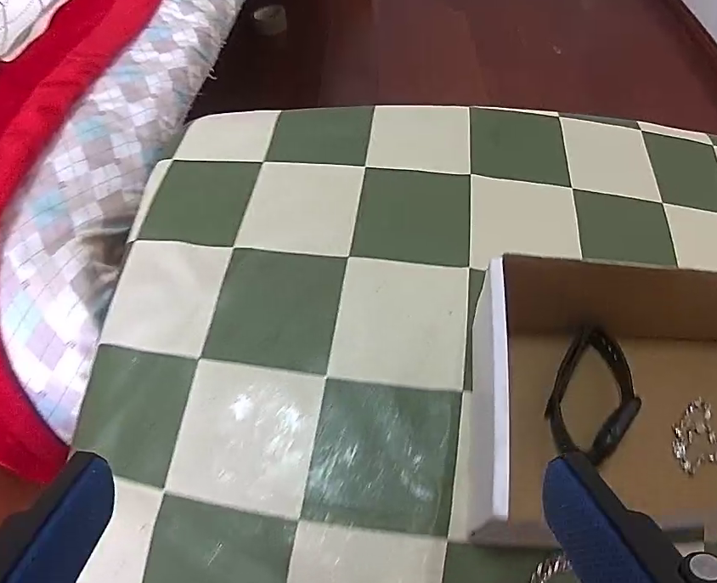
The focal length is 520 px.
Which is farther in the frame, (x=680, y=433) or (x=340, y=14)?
(x=340, y=14)

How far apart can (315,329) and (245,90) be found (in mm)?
965

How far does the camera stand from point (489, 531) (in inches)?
7.88

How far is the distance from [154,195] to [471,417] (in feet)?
0.868

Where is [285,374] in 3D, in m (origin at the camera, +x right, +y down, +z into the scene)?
(-0.039, 0.045, 0.278)

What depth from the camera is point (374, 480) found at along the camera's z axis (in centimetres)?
24.6

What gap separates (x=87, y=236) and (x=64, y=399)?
121 mm

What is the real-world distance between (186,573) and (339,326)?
15.8 centimetres

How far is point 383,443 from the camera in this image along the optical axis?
0.257m

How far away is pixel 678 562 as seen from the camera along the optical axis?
67mm

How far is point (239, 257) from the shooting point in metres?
0.321

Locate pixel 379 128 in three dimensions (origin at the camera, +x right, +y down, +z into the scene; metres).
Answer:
(0.016, -0.121, 0.376)

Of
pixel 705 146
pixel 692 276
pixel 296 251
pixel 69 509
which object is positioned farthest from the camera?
pixel 705 146

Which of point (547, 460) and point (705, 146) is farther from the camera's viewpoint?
point (705, 146)

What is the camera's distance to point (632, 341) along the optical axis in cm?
27.5

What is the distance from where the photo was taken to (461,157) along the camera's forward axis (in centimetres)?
35.7

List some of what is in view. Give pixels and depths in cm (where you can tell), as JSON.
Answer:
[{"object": "silver charm bracelet", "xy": [698, 436]}, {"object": "black watch", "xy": [593, 394], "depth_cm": 26.1}, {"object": "open cardboard box", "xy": [492, 390], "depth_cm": 20.3}]

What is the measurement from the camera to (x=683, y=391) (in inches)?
10.14
